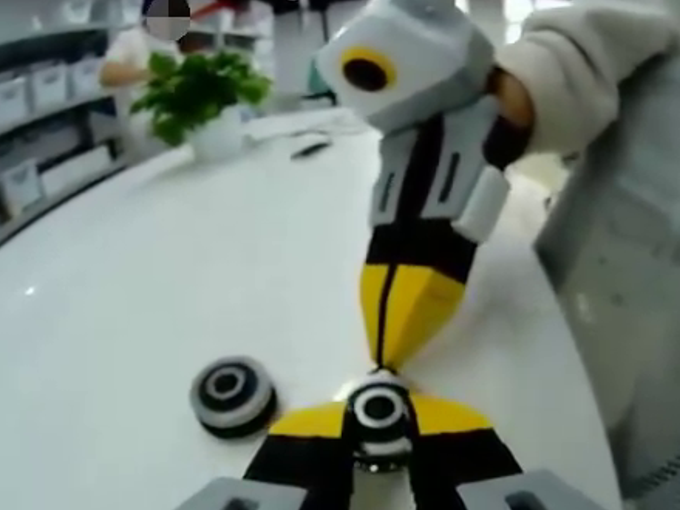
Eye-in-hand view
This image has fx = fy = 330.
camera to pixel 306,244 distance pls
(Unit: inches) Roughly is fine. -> 12 in or so.
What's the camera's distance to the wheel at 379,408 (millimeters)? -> It's roughly 115 mm from the lens.
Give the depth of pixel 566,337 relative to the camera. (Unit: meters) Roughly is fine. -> Around 0.15 m.
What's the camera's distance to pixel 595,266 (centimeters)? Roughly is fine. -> That's 19 cm.
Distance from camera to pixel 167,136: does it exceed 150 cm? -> no
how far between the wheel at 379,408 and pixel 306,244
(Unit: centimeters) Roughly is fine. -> ~20 cm
